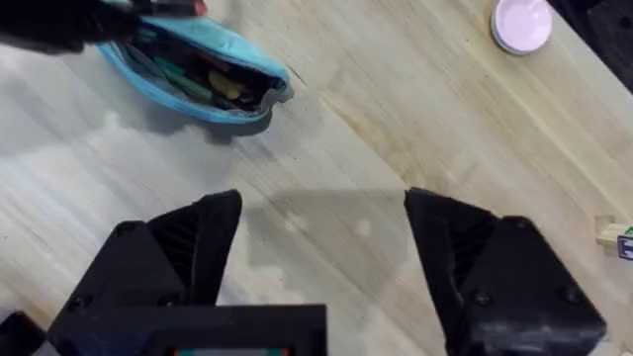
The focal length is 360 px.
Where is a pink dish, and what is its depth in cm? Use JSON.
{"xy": [521, 16], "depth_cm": 46.3}
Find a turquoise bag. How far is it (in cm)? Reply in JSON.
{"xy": [223, 45], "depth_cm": 34.8}
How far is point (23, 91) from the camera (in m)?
0.406
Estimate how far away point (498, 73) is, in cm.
47.5
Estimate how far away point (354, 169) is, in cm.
44.9
